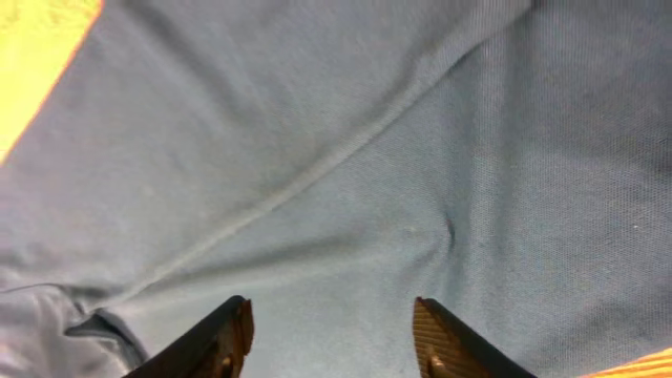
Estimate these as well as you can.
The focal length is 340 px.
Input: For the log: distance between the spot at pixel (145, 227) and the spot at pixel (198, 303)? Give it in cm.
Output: 7.4
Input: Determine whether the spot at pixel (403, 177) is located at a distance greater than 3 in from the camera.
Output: yes
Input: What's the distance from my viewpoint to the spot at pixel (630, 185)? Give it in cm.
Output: 15.3
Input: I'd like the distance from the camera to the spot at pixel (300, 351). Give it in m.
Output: 0.251
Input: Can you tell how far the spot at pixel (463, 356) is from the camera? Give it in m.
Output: 0.063
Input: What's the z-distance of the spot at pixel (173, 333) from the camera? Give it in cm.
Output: 29.6
